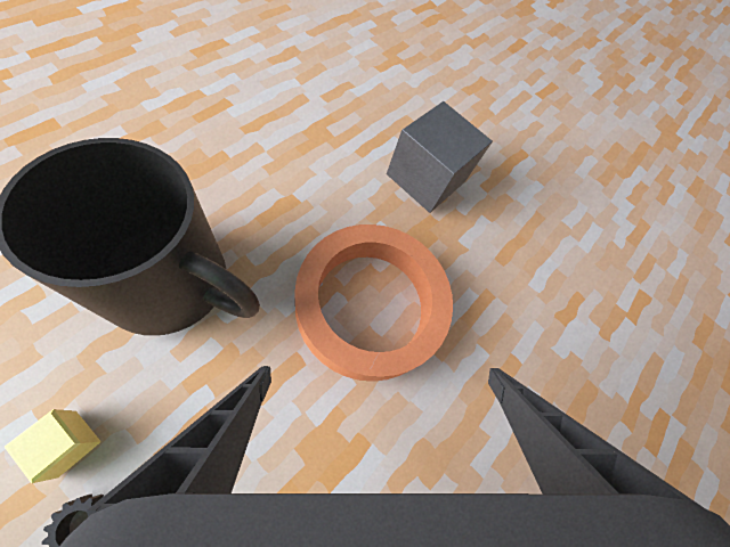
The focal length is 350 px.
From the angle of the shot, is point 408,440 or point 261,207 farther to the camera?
point 261,207

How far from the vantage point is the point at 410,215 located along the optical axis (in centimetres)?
28.8

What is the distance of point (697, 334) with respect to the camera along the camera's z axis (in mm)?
291

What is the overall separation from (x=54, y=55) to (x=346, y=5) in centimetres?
27.8

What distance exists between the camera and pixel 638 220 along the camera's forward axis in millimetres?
332

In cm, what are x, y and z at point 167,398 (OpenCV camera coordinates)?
(-11.6, 7.3, 20.6)

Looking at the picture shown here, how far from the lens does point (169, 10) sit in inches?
13.10

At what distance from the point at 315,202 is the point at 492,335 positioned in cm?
16.8

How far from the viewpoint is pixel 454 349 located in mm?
249

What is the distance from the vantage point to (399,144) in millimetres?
266

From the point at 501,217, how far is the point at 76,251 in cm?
30.2

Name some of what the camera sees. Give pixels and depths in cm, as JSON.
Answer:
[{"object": "gear", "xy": [65, 519], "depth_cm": 17.1}, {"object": "mug", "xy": [115, 231], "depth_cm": 22.3}, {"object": "cube", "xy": [53, 445], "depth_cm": 17.0}]

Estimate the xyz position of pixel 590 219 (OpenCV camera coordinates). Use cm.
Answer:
(20.6, -5.0, 32.2)

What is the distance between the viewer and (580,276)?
0.294 m

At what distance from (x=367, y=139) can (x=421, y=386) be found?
0.213m

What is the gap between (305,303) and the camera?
0.715 ft

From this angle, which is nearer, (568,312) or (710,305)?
(568,312)

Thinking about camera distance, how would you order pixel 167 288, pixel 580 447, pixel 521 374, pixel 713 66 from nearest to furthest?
pixel 580 447 → pixel 167 288 → pixel 521 374 → pixel 713 66
